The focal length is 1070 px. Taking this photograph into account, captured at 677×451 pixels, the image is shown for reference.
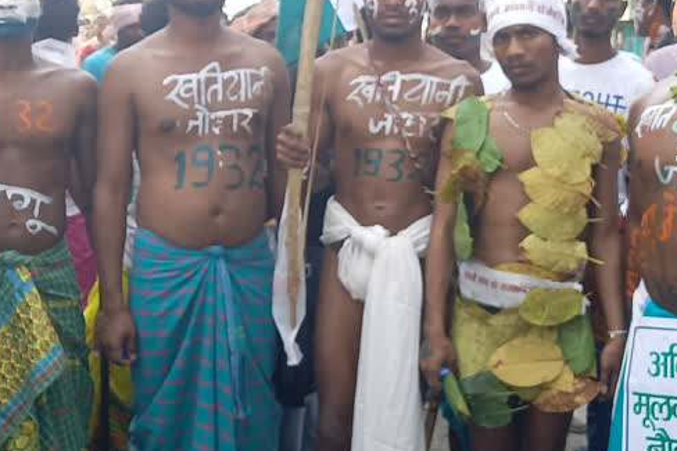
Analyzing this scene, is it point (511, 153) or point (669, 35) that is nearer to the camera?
point (511, 153)

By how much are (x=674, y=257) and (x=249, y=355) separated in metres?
1.55

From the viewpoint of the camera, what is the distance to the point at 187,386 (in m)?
3.83

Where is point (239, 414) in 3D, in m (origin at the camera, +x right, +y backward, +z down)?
(-0.34, -3.81, 0.66)

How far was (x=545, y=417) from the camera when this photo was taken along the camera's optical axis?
345 centimetres

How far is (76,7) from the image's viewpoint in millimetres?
6054

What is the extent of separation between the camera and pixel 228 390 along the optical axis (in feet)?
12.4

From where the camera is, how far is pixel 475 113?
3.54m

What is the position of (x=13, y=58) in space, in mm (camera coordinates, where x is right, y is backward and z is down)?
(-1143, -3840, -587)

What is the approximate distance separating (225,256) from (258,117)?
51cm

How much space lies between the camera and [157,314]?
378cm

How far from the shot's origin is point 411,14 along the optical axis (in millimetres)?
3833

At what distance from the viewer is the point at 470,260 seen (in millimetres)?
3559

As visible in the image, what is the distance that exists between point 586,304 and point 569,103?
2.19ft

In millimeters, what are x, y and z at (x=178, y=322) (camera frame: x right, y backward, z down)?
(-553, -3783, 335)

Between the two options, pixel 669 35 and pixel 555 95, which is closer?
pixel 555 95

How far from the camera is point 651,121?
3.18 meters

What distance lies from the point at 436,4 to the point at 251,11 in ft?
4.31

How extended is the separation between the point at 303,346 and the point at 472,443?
0.80 metres

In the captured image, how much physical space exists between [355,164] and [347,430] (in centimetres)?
93

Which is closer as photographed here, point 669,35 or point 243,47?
point 243,47
